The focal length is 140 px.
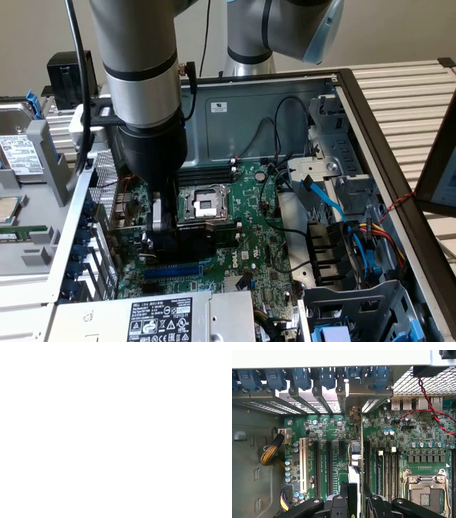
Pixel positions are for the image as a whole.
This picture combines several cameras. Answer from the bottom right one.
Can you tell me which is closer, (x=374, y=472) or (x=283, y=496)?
(x=283, y=496)

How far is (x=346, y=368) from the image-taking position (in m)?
0.111

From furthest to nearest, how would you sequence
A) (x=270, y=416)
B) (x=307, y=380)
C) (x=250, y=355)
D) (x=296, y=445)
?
(x=296, y=445), (x=270, y=416), (x=307, y=380), (x=250, y=355)

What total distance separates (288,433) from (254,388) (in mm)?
110

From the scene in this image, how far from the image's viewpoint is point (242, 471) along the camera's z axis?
5.73 inches

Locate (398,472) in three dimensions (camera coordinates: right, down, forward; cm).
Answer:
(8.9, 6.1, 22.5)

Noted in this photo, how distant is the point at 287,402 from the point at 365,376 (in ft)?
0.281

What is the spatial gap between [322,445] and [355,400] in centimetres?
11.7

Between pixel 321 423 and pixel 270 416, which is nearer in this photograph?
pixel 270 416

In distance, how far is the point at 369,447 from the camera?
21.9 centimetres

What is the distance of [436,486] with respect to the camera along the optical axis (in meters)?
0.219

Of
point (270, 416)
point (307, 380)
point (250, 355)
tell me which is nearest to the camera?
point (250, 355)

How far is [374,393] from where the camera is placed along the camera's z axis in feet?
0.385

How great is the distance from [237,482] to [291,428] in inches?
4.28

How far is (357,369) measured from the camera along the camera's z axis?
107 millimetres

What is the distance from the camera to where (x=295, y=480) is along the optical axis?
229 millimetres

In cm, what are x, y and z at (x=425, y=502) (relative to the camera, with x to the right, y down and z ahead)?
(13.5, 11.0, 22.5)

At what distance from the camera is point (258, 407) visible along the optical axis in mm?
158

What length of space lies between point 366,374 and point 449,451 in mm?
205

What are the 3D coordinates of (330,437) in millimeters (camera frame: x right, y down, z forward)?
(-22, 3, 228)

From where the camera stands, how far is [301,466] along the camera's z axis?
0.219 m

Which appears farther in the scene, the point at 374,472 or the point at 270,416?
the point at 374,472

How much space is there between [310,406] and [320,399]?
0.137ft
